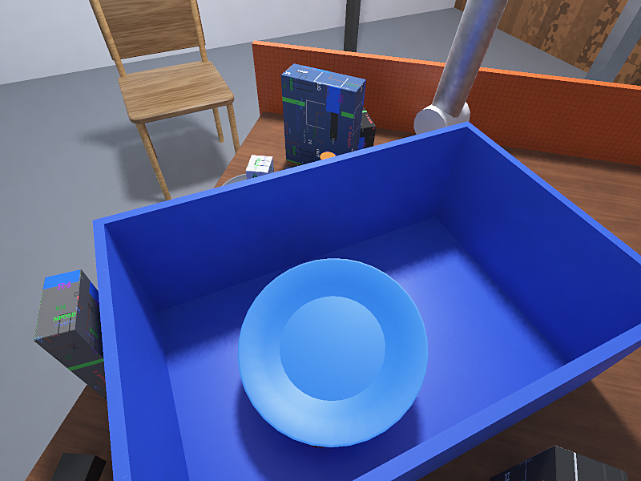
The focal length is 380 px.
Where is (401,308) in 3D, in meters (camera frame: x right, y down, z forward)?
(0.115, 0.095, 0.528)

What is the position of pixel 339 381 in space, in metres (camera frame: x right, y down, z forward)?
(0.025, 0.185, 0.495)

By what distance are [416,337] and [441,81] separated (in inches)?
22.19

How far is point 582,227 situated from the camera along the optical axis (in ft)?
1.64

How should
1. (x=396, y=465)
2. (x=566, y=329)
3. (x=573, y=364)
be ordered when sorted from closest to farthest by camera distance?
(x=396, y=465), (x=573, y=364), (x=566, y=329)

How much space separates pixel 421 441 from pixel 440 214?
43.9 cm

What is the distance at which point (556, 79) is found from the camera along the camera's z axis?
0.84 metres

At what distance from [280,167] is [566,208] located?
602 mm

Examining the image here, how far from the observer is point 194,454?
0.50m

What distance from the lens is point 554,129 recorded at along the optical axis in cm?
92.0

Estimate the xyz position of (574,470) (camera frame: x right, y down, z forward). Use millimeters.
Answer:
(233, 210, 344)

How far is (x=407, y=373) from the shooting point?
1.574ft

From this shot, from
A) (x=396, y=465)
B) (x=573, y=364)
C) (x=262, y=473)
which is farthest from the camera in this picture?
(x=262, y=473)

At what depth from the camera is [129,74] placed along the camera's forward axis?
1.74m

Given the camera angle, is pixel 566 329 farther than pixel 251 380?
Yes

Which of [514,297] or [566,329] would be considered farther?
[514,297]

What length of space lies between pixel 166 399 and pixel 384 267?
0.42m

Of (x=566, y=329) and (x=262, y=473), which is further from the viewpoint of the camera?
(x=566, y=329)

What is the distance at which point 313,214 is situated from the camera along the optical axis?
0.63m

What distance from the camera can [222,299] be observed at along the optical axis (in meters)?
0.66

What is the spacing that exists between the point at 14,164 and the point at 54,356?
2.14m

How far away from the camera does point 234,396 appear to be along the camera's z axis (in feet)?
1.80

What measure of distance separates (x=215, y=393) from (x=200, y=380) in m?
0.03
